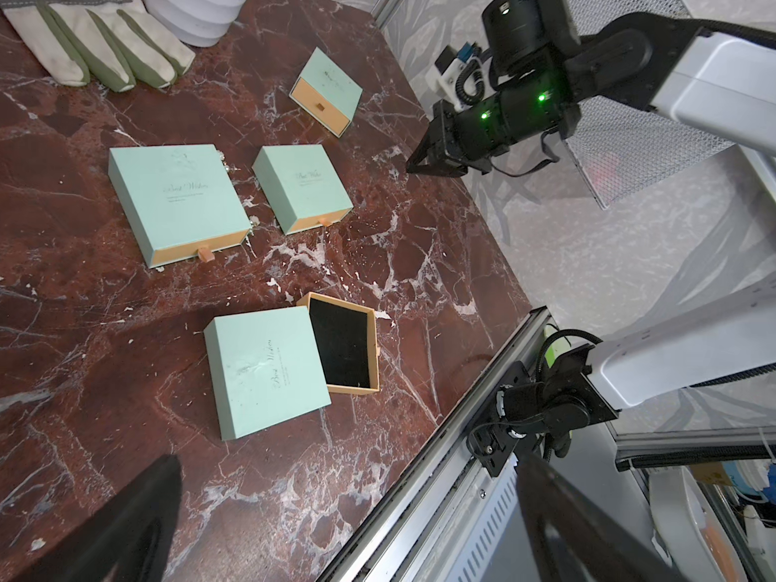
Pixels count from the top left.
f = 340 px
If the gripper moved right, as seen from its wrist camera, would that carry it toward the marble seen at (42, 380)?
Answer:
no
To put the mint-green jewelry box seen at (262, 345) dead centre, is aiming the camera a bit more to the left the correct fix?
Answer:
yes
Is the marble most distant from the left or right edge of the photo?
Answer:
right
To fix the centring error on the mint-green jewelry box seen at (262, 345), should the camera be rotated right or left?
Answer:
left
